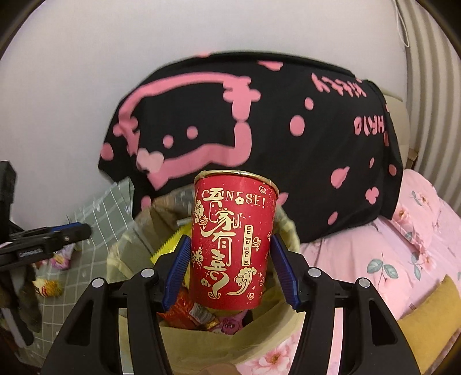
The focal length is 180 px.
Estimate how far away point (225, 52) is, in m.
0.303
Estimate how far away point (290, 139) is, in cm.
33.5
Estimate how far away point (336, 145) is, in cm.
39.4
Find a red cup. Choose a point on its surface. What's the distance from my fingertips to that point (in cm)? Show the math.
Where the fingertips would meet: at (232, 243), depth ≈ 12.9 cm
Red cup: at (234, 206), depth ≈ 10.3 cm
Forward = object depth − fingertip depth = 10.3 − 12.9 = -2.6 cm
Right of the fingertips ≈ 0.1 cm
Down from the fingertips ≈ -3.0 cm
Distance = √(forward² + right² + down²) = √((-2.6)² + 0.1² + (-3.0)²) = 4.0 cm
